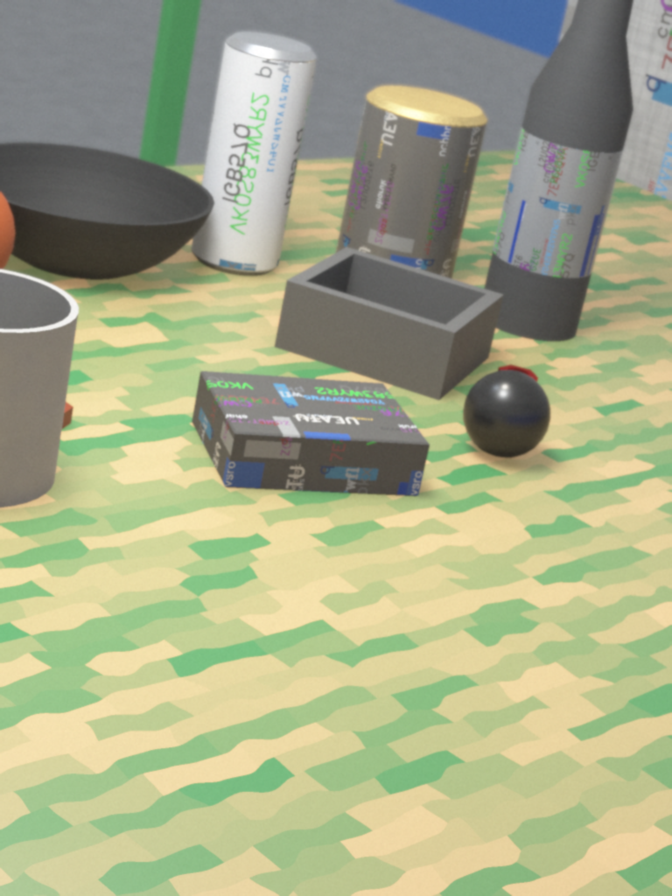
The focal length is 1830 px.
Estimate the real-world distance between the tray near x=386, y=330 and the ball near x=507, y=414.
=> Best guess: 10.8 centimeters.
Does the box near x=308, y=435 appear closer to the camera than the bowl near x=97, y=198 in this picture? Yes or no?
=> Yes.
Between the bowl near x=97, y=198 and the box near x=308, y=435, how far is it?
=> About 34.7 centimeters apart.
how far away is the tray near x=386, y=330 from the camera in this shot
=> Maybe 95.0 centimeters.
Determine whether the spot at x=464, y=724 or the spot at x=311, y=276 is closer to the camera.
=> The nearer one is the spot at x=464, y=724.
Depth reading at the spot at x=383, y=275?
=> 102.7 centimeters or so.
